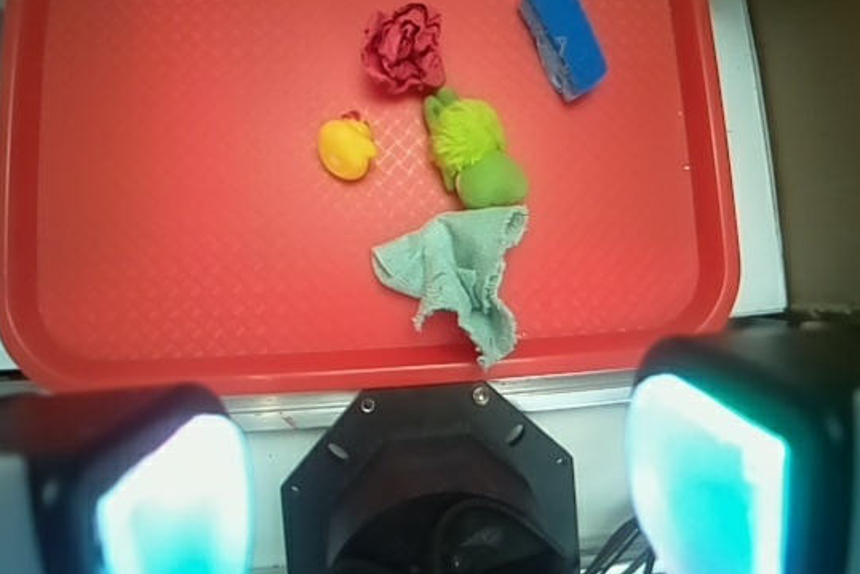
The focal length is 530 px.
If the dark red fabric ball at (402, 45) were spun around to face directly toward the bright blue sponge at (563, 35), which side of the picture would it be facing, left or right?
right

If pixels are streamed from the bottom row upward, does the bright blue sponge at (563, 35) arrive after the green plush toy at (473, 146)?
yes

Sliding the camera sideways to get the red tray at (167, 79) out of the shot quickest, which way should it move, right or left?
right

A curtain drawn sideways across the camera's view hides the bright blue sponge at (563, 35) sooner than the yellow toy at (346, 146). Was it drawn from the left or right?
right

